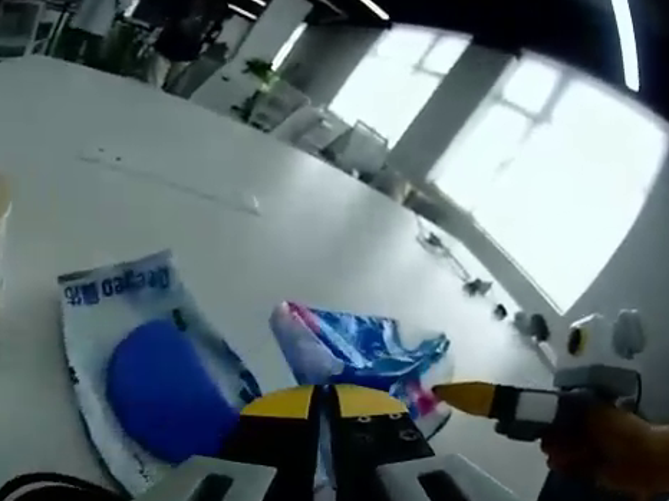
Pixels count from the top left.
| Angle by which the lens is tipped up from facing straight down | 68° |
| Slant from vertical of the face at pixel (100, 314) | 86° |
